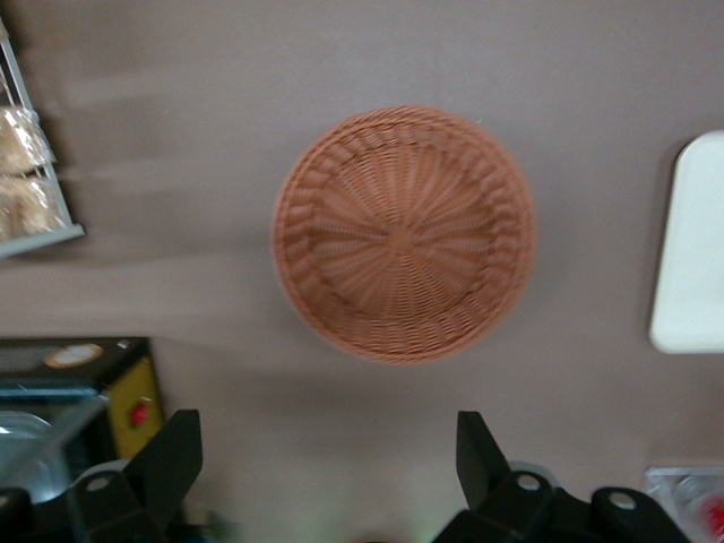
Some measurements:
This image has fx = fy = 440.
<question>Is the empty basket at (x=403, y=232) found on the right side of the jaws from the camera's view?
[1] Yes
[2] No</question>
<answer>1</answer>
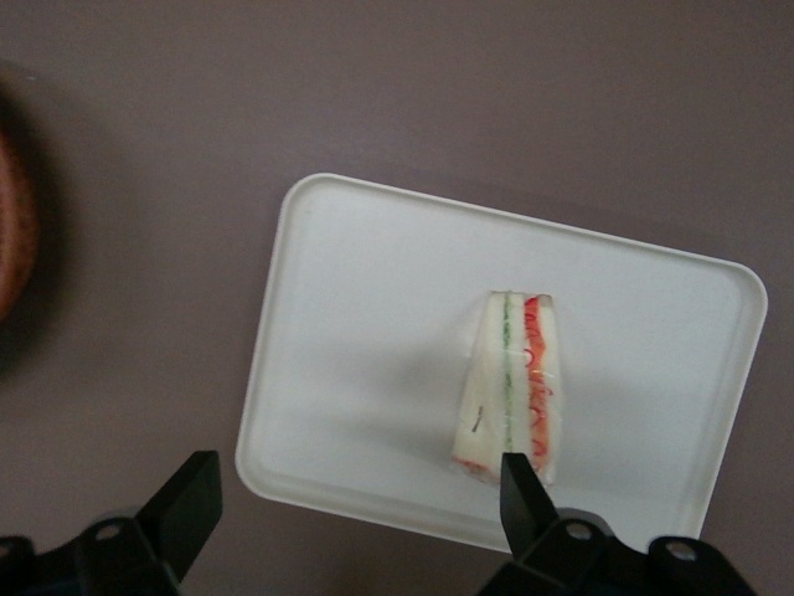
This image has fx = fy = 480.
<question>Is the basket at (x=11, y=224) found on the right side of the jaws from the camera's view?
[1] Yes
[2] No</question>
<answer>2</answer>
